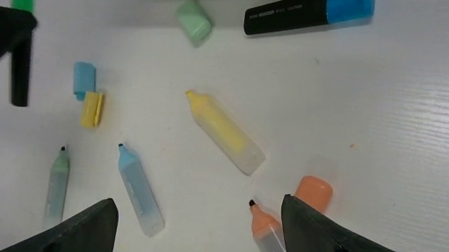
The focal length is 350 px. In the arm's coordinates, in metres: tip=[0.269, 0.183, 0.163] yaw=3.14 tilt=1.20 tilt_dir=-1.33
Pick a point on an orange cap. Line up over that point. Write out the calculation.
Orange cap: at (313, 190)
Going straight down, the gripper lands at: (302, 223)
Error right in the image ≈ 0.015 m
Error up in the image ≈ 0.022 m
Image right, in the arm's axes = (cos(yaw), sin(yaw)) = (cos(3.14), sin(3.14)) = (-1.000, 0.002)
Image up, in the arm's axes = (-sin(yaw), cos(yaw)) = (-0.002, -1.000)
Move = error right × image right + error up × image up = 0.015 × (-1.000, 0.002) + 0.022 × (-0.002, -1.000) = (-0.015, -0.022) m
Goal = tip + move = (0.269, 0.183) + (-0.015, -0.022) = (0.254, 0.161) m
Length of the move = √((-0.015)² + (-0.022)²) = 0.027 m
Lined up before moving (within 0.02 m)? 0.027 ≥ 0.02, so no
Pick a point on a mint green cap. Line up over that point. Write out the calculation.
Mint green cap: at (194, 21)
Going straight down, the gripper lands at: (302, 223)
Error right in the image ≈ -0.077 m
Error up in the image ≈ 0.190 m
Image right, in the arm's axes = (cos(yaw), sin(yaw)) = (cos(3.14), sin(3.14)) = (-1.000, 0.002)
Image up, in the arm's axes = (-sin(yaw), cos(yaw)) = (-0.002, -1.000)
Move = error right × image right + error up × image up = -0.077 × (-1.000, 0.002) + 0.190 × (-0.002, -1.000) = (0.077, -0.190) m
Goal = tip + move = (0.269, 0.183) + (0.077, -0.190) = (0.346, -0.007) m
Length of the move = √(0.077² + (-0.190)²) = 0.205 m
Lined up before moving (within 0.02 m)? 0.205 ≥ 0.02, so no
